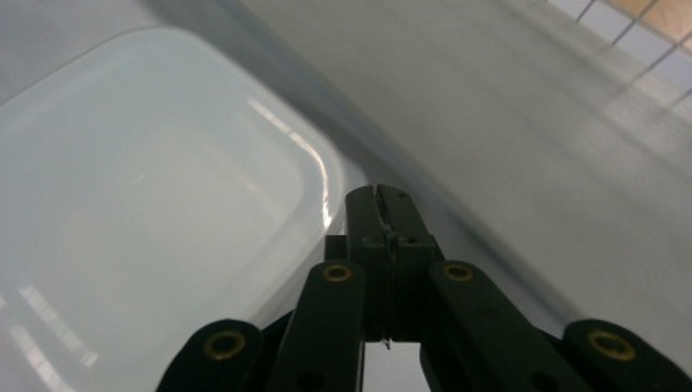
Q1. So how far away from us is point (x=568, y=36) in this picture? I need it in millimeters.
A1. 222 millimeters

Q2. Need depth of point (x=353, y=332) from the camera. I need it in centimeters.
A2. 5.5 centimeters

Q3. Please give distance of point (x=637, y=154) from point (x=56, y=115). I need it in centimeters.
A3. 32.3 centimeters

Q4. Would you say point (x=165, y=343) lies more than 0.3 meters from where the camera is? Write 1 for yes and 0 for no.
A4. 0

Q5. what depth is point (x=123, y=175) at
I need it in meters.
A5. 0.189 meters

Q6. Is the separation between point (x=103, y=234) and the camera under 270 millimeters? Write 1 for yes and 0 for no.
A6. 1

